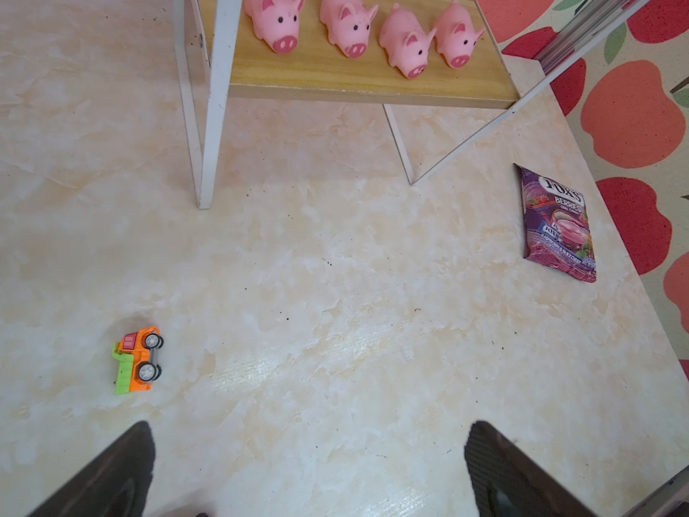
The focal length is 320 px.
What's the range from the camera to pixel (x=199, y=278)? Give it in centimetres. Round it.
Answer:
31
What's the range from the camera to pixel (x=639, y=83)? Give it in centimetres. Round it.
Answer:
65
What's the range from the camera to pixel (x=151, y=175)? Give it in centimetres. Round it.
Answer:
31
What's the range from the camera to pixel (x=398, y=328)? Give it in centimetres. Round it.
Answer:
39
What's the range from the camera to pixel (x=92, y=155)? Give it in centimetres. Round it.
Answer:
29
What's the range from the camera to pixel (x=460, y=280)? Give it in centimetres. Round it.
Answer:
45
